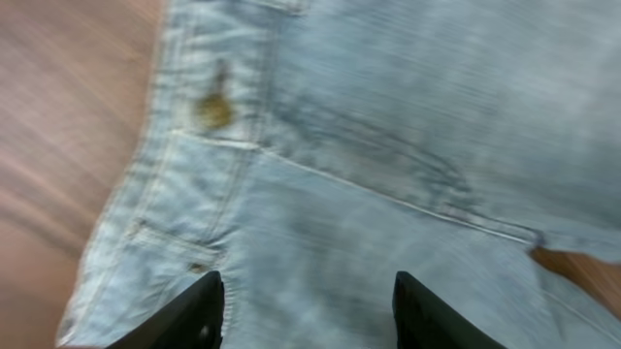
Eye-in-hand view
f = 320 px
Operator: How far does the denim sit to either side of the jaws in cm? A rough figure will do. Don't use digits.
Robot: Seven centimetres right
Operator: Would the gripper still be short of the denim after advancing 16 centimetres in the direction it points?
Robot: No
